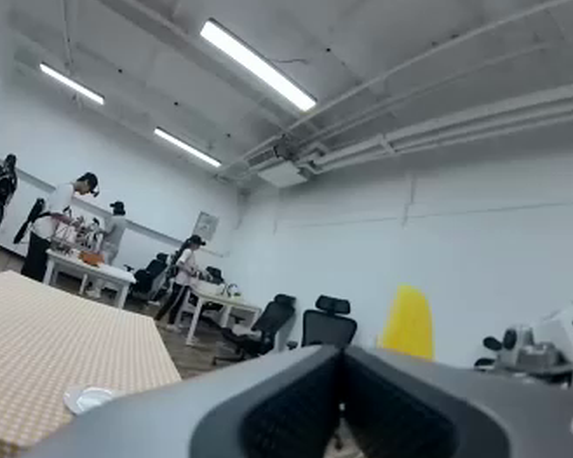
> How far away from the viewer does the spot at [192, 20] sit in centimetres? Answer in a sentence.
The estimated depth of the spot at [192, 20] from the camera is 248 cm.
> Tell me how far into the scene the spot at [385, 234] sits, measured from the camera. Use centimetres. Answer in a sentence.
The z-distance from the camera to the spot at [385, 234] is 265 cm.
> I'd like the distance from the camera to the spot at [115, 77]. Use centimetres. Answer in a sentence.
The camera is separated from the spot at [115, 77] by 363 cm.
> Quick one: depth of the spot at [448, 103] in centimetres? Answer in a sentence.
In this image, the depth of the spot at [448, 103] is roughly 241 cm.
